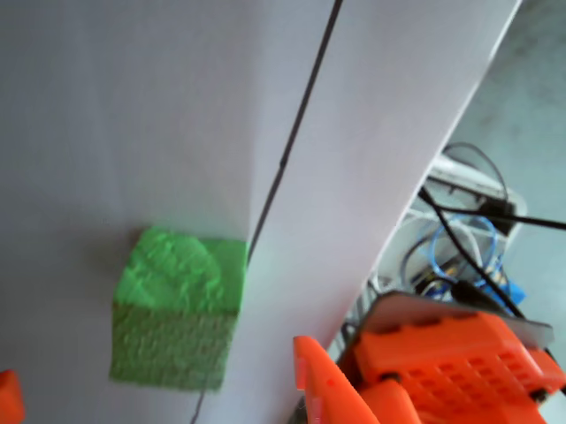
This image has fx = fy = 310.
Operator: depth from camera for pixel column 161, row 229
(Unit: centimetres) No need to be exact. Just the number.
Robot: 13
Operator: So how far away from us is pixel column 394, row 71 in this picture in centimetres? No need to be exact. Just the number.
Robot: 11
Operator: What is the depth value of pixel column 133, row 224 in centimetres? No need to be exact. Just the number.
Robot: 12
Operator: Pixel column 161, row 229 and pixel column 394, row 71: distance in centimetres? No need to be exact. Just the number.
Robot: 11
